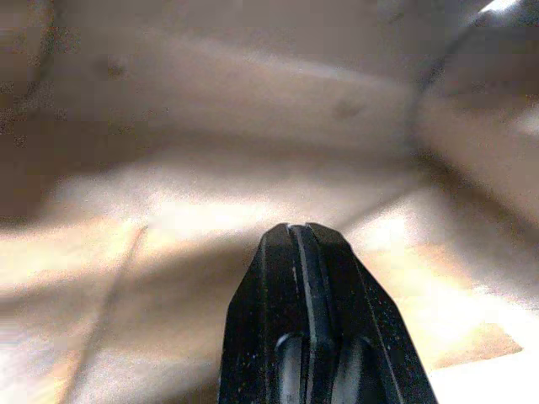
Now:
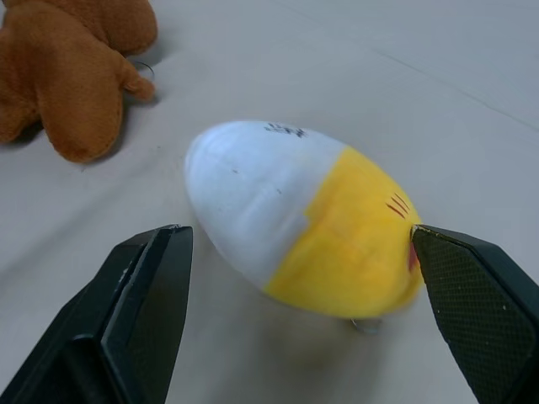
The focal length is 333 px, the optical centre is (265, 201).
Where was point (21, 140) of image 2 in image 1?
out of view
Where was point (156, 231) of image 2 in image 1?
on the gripper
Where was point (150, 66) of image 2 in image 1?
out of view
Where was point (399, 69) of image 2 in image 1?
out of view
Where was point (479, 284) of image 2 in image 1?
on the gripper
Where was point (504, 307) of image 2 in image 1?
on the gripper
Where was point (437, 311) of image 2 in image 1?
on the gripper
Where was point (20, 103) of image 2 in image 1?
out of view
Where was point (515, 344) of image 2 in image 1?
on the gripper
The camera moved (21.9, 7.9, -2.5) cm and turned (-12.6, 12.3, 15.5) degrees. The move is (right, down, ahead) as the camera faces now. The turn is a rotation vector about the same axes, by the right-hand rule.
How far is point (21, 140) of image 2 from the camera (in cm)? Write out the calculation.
Match in image 1: out of view, so can't triangulate
Estimated depth ≈ 15.6 cm
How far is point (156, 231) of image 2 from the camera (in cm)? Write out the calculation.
Match in image 1: it moves with the camera, so can't triangulate
Estimated depth ≈ 8.1 cm
